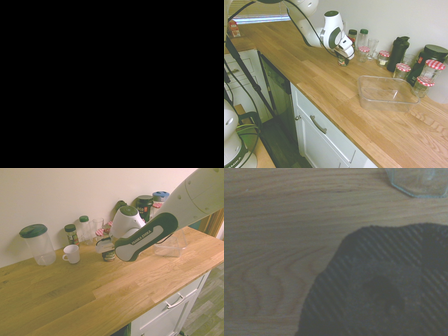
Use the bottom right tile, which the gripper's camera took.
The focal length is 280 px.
Query: In three-dimensional space, how far apart are pixel (265, 202) and pixel (309, 275), in m? No need to be exact.
Result: approx. 0.07 m
Query: how far pixel (273, 184) from pixel (254, 283)
Report lengths in m. No need to be exact.
Result: approx. 0.08 m
Query: Which lies at a shorter distance from the camera: pixel (309, 275) or pixel (324, 184)?
Result: pixel (309, 275)
Query: how far away is pixel (273, 184) from the camera in this shot
Report lengths in m. No need to be exact.
Result: approx. 0.21 m
Query: Pixel (233, 242) is less than 0.1 m from camera, true? Yes or no?
Result: no
Query: What's the camera's distance to pixel (253, 271), in m? No need to be exact.
Result: approx. 0.19 m
Query: What's the depth of pixel (265, 202) in this frame, in m? No need to be exact.
Result: approx. 0.21 m
